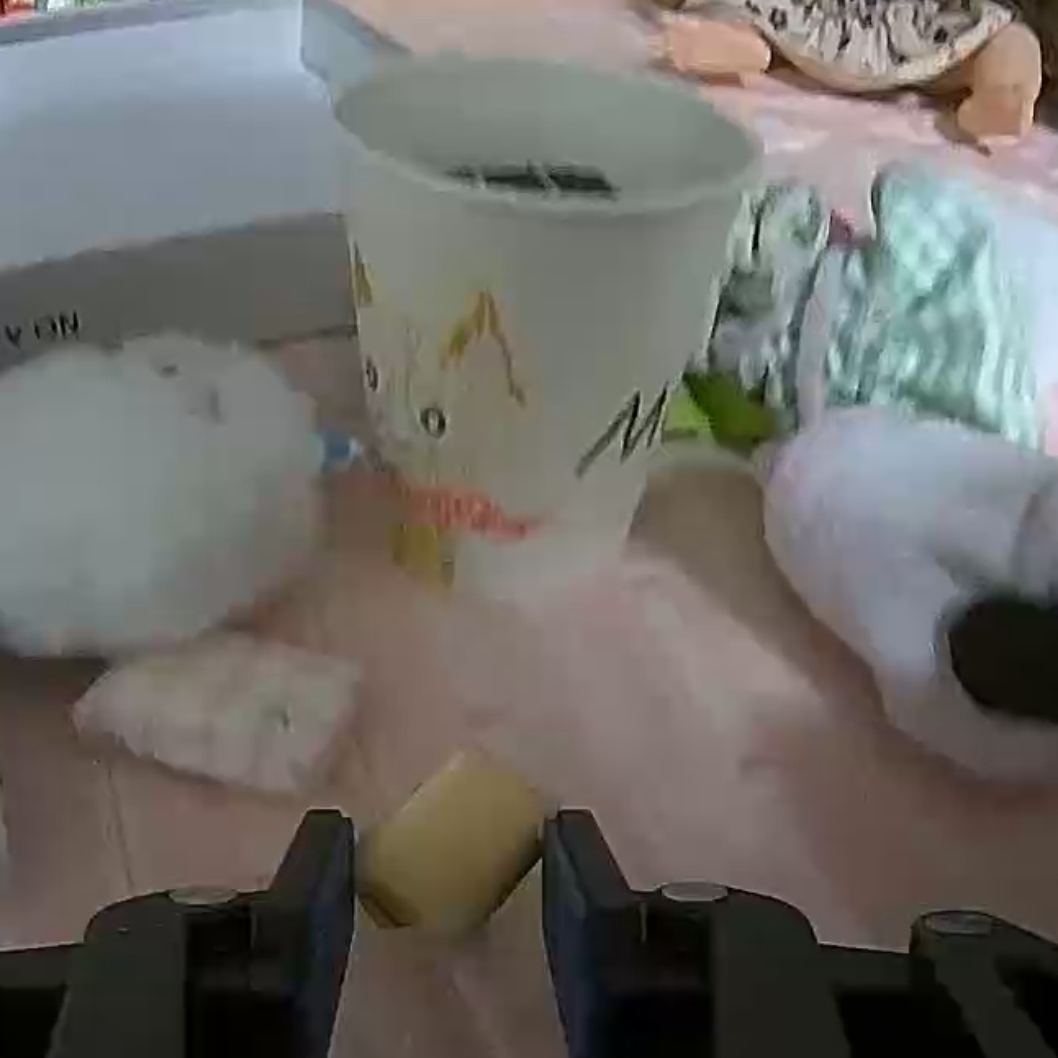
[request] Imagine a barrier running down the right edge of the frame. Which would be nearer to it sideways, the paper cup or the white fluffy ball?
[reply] the paper cup
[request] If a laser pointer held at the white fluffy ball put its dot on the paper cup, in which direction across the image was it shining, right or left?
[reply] right
